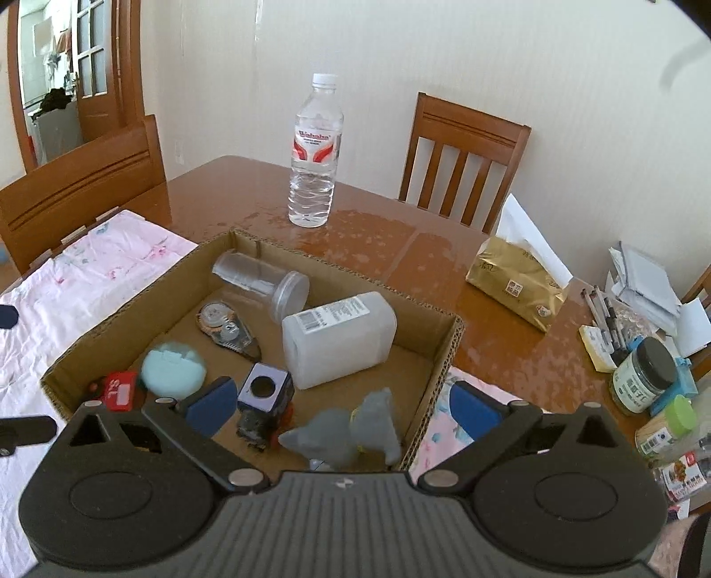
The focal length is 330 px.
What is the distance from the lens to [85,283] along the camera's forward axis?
13.34 inches

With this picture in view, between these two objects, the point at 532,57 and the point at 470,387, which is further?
the point at 532,57

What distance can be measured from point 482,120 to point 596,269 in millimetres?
697

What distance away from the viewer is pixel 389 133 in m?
1.08

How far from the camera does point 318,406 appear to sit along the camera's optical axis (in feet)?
0.86

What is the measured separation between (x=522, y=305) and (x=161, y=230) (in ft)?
1.66

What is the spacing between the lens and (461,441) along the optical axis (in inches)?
10.24

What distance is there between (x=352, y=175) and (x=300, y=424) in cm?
117.5

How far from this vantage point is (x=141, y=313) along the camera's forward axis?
254 millimetres

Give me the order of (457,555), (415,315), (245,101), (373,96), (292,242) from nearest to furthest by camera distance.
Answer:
(457,555) < (415,315) < (292,242) < (373,96) < (245,101)

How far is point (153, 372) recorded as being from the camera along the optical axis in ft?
0.77

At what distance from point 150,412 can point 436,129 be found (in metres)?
1.11

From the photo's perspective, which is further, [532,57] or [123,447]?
[532,57]

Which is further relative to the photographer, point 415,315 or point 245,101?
point 245,101

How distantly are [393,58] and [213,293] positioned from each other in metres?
1.04

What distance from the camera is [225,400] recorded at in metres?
0.12

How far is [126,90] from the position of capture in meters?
1.33

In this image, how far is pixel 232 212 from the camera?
488mm

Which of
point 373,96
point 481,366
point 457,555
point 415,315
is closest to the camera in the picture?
point 457,555

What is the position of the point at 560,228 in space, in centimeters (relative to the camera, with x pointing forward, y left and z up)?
(98.1, -77.6, 27.5)

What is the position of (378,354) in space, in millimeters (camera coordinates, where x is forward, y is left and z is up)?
(276, -29, -42)

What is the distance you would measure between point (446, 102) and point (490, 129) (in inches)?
6.47

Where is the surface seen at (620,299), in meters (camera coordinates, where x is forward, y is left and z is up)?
(0.709, -0.798, 0.015)
